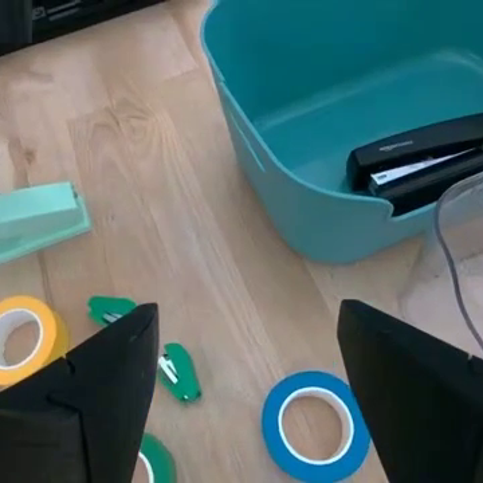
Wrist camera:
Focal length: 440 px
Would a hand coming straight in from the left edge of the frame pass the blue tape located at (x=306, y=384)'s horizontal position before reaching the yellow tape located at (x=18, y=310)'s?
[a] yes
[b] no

b

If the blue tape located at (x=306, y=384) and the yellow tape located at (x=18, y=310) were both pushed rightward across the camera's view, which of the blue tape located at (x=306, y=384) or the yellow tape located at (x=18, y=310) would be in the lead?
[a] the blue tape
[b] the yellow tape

a

